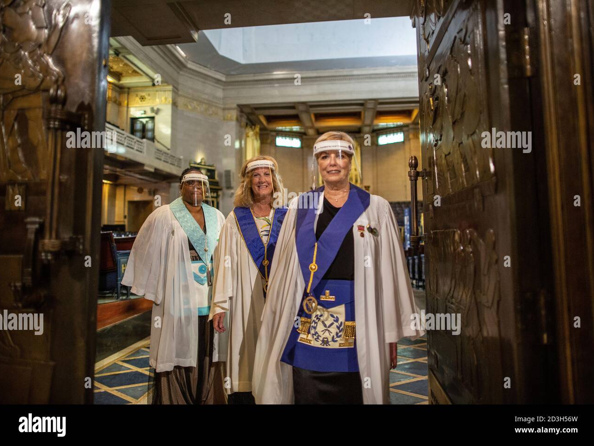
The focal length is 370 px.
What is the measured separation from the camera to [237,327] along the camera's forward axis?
271cm

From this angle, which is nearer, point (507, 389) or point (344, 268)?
point (507, 389)

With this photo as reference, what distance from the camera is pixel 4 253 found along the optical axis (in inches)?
75.2

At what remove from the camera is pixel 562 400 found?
4.73 ft

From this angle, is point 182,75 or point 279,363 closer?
point 279,363

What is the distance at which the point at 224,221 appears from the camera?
3.05 metres

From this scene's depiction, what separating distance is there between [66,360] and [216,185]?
1447cm

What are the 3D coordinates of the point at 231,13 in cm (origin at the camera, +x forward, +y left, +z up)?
(311, 55, 175)

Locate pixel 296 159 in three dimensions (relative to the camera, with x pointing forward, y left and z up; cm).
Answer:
(2214, 3, 380)

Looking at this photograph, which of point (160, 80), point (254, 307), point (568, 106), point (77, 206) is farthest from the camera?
point (160, 80)

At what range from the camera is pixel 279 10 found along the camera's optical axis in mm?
3147

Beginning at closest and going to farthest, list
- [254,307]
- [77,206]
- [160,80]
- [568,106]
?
1. [568,106]
2. [77,206]
3. [254,307]
4. [160,80]

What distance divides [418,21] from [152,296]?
9.66 ft

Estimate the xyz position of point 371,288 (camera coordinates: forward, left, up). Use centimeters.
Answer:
(202, -41, -35)

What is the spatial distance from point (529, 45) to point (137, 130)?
16470 mm

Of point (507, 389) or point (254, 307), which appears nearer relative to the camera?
point (507, 389)

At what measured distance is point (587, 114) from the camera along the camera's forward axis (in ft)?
4.83

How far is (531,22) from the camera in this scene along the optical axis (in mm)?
1513

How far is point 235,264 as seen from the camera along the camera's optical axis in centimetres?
281

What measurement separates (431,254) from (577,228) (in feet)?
3.37

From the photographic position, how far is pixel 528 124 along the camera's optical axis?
151 centimetres

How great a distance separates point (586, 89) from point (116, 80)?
56.2 ft

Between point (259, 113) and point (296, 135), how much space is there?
4017mm
